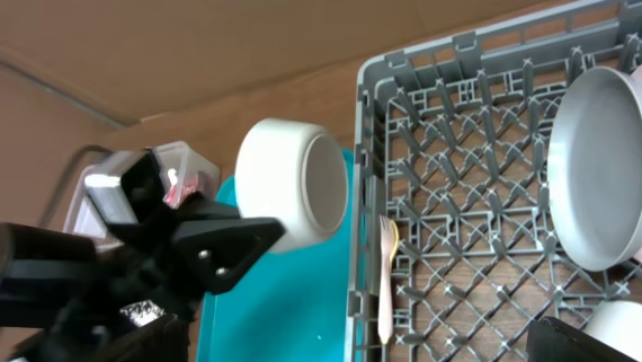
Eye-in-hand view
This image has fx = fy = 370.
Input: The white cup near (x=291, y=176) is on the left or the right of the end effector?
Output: Left
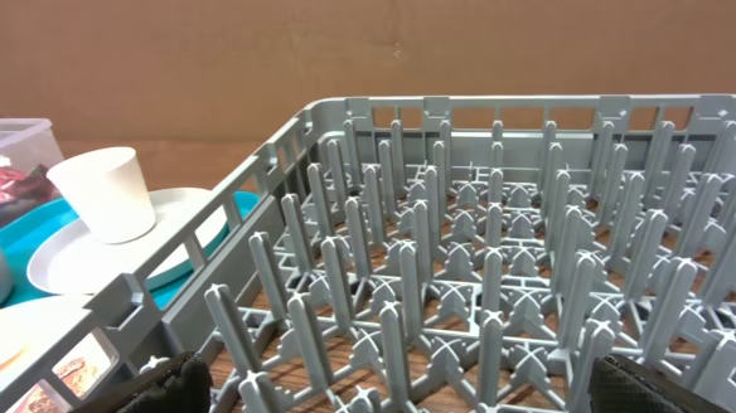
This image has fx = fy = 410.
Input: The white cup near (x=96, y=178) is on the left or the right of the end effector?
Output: Left
